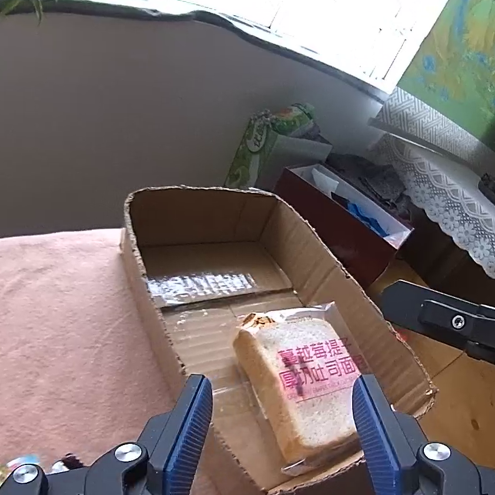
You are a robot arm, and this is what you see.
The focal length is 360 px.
Q1. If this photo were flipped horizontally, which side would the cardboard box at (365, 253) be on, right or left?
[A] left
[B] right
A1. A

Q2. Would the cardboard box at (365, 253) get closer to the centre if the camera's view shifted right?
[A] no
[B] yes
A2. B

